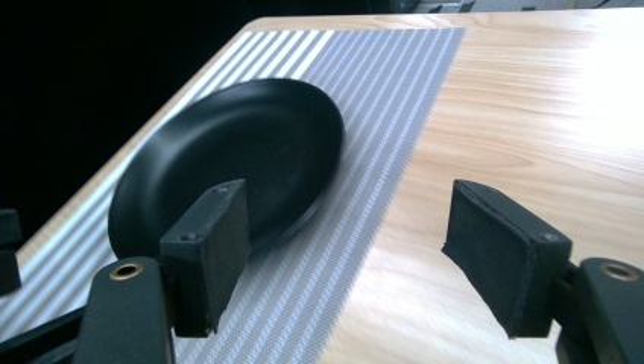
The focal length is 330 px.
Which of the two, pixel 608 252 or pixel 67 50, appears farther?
pixel 67 50

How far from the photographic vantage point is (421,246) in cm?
20.7

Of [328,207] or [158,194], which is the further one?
[158,194]

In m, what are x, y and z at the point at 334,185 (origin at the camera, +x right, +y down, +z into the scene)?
(0.010, 0.003, 0.256)

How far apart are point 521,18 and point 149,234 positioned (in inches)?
15.15

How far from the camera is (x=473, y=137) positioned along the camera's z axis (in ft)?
0.80

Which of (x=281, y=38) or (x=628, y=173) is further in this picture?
(x=281, y=38)

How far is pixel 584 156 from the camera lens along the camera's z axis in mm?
210

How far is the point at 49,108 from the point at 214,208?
70.2 cm

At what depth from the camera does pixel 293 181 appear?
0.26 m

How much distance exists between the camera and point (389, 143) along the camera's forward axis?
266 millimetres

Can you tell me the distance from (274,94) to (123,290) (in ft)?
0.92

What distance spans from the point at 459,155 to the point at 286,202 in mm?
132

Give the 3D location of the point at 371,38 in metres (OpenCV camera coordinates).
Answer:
(0.055, -0.159, 0.365)

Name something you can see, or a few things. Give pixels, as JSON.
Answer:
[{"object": "plate", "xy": [228, 175]}]

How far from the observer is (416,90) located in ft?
0.96

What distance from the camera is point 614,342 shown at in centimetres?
4.9

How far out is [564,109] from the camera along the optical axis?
0.23 m
